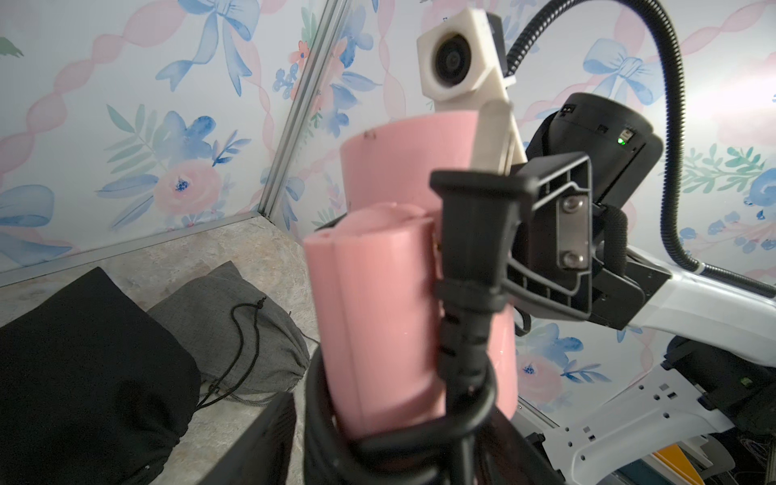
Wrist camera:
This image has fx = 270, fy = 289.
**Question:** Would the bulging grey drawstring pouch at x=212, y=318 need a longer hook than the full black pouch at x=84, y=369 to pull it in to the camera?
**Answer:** Yes

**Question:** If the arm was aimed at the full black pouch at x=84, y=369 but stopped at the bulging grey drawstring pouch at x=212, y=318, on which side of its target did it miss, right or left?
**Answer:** Right

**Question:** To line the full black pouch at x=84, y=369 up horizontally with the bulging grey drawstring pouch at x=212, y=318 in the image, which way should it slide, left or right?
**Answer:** Right

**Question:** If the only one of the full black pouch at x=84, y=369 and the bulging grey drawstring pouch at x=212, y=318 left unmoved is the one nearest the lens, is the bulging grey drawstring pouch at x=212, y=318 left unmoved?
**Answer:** No

